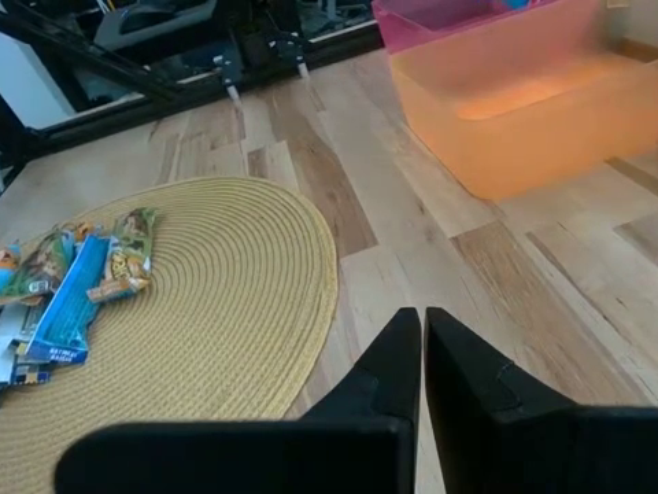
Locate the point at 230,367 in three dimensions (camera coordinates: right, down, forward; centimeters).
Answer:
(-5.4, 6.7, 26.1)

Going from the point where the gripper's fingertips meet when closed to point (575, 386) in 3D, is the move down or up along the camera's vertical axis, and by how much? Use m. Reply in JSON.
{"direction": "down", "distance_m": 0.042}

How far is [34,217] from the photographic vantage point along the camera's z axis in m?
0.518

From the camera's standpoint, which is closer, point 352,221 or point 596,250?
point 596,250

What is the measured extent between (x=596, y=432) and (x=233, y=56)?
0.740 meters

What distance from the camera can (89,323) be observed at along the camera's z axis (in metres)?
0.336

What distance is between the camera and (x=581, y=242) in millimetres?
252

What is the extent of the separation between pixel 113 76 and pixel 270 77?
8.50 inches

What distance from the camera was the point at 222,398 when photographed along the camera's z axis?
245mm

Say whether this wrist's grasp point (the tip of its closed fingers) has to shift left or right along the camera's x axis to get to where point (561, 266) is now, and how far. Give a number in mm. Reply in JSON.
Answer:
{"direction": "right", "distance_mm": 106}

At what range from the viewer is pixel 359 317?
0.260 meters

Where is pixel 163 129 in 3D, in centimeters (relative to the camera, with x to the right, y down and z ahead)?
(-21.8, -15.7, 64.0)

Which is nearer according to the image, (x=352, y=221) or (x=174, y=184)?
(x=352, y=221)

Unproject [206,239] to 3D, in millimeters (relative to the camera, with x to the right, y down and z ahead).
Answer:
(-96, -6, 379)

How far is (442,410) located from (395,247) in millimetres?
222

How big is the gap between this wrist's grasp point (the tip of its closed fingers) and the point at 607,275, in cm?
17.4

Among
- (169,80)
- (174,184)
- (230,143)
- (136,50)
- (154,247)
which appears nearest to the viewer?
(154,247)

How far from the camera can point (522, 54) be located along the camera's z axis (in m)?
0.433

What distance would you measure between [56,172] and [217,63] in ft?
0.868

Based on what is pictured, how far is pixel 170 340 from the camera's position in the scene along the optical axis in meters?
0.295

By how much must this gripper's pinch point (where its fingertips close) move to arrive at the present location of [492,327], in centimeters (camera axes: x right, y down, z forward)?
(6.0, 2.2, 11.9)

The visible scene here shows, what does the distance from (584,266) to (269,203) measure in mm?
253

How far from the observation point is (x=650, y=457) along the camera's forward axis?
34mm

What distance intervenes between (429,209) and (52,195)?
17.77 inches

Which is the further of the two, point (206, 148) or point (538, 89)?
point (206, 148)

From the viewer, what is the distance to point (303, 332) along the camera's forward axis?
264 mm

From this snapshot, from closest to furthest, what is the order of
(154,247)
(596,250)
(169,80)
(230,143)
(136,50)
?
1. (596,250)
2. (154,247)
3. (230,143)
4. (169,80)
5. (136,50)
